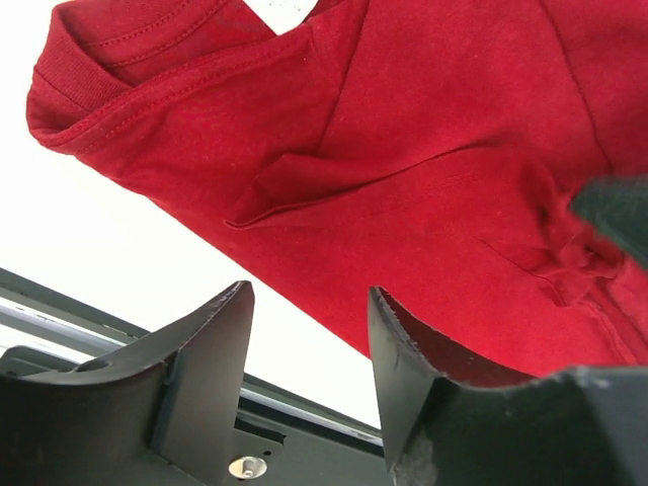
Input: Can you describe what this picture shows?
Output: A close-up view past dark gripper jaws shows a crumpled red garment lying on a bright white surface, with a dark frame-like edge and a round metal fastener below.
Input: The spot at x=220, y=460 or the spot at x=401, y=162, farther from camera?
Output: The spot at x=401, y=162.
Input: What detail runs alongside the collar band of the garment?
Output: Lines of stitching
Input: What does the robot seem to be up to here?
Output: It seems to be handling a piece of clothing on a white surface, perhaps to fold or straighten it.
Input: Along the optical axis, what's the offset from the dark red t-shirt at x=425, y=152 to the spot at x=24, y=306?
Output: Roughly 0.032m.
